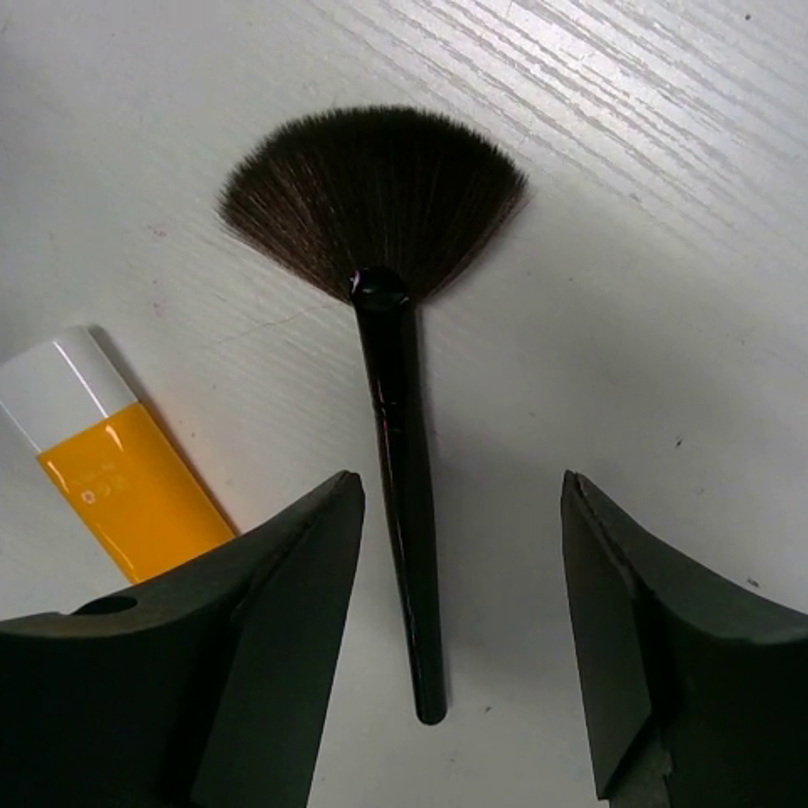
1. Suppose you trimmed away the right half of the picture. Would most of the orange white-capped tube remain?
yes
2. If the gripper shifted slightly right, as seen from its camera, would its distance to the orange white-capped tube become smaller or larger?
larger
